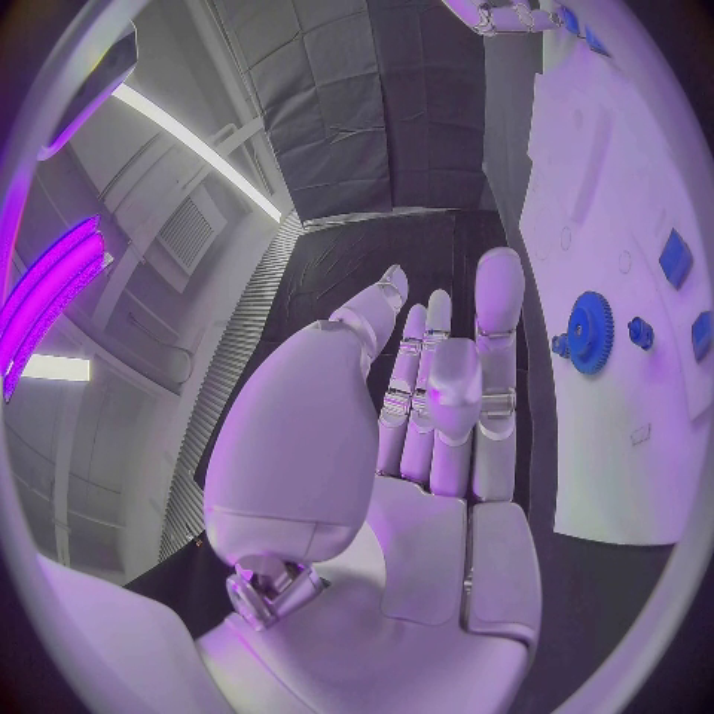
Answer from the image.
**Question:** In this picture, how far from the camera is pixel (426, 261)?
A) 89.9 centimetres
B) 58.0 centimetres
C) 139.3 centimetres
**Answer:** A)

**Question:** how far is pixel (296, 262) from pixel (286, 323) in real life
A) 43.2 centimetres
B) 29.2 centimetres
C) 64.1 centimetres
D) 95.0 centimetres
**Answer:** A)

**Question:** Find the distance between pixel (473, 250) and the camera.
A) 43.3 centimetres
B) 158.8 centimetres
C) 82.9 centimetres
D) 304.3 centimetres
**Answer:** C)

